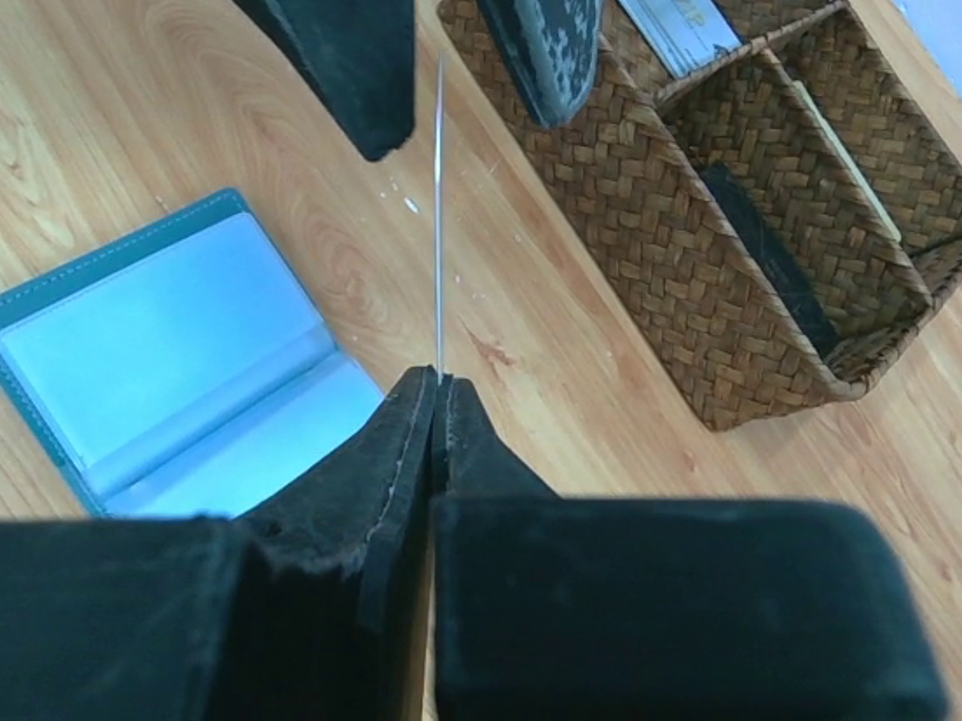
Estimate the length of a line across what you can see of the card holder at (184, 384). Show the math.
Actual span ≈ 10.0 cm
Edge pixels: (49, 452), (295, 277)
Span in the image = √((295 − 49)² + (452 − 277)²) = 302 px
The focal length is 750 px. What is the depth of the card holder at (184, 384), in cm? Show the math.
Depth = focal length × actual span / span in the image = 750 × 10.0 / 302 = 24.8 cm
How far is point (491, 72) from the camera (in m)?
0.363
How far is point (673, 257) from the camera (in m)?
0.330
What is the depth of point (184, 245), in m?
0.268
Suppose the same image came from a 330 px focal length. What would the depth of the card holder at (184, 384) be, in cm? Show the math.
Depth = focal length × actual span / span in the image = 330 × 10.0 / 302 = 10.9 cm
